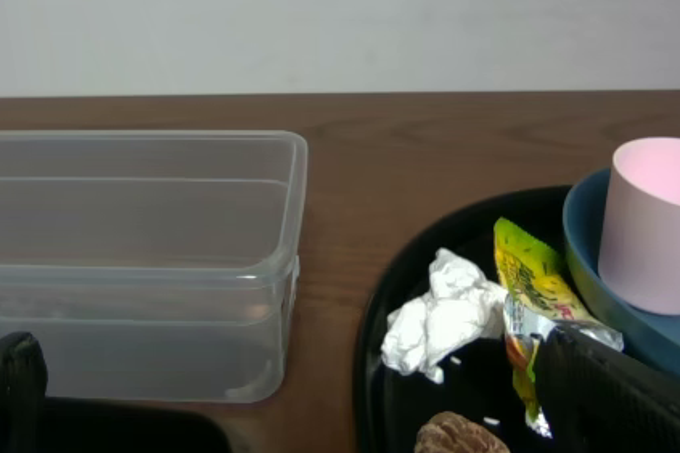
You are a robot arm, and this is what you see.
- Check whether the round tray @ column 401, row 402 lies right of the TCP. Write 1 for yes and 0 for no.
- 1
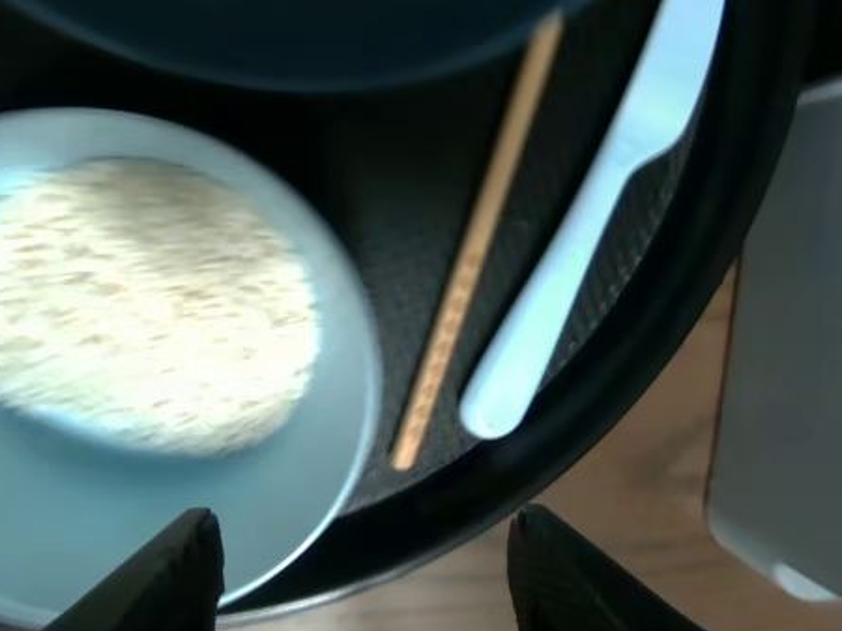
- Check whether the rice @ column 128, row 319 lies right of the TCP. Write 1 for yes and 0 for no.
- 0
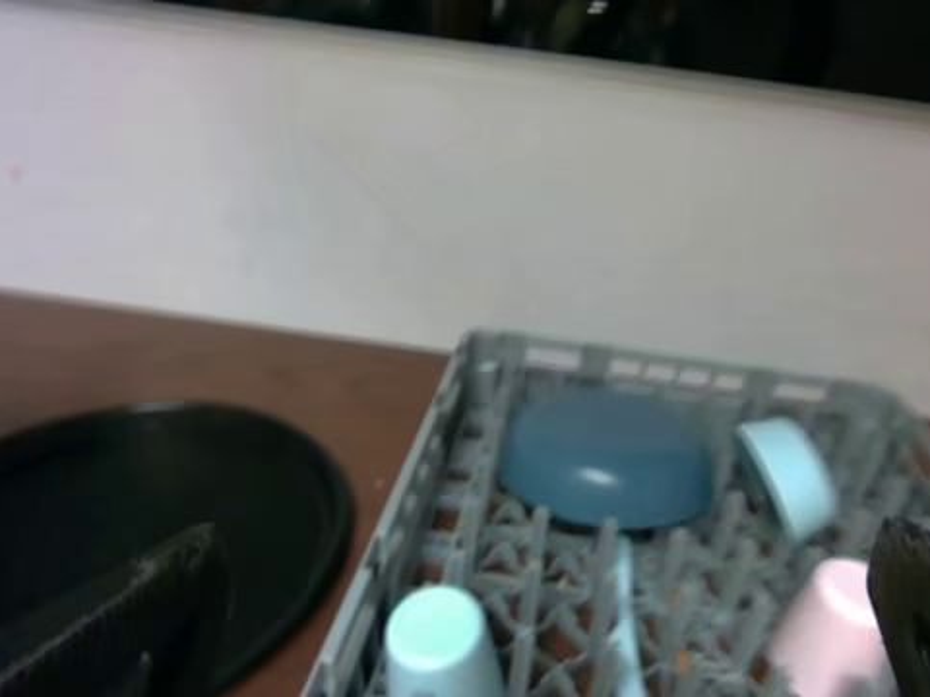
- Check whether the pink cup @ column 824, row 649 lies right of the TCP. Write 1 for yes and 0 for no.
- 1
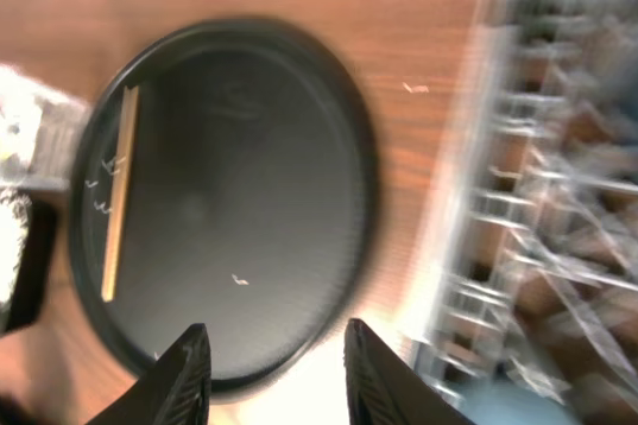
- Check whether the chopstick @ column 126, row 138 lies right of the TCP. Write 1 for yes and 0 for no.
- 0
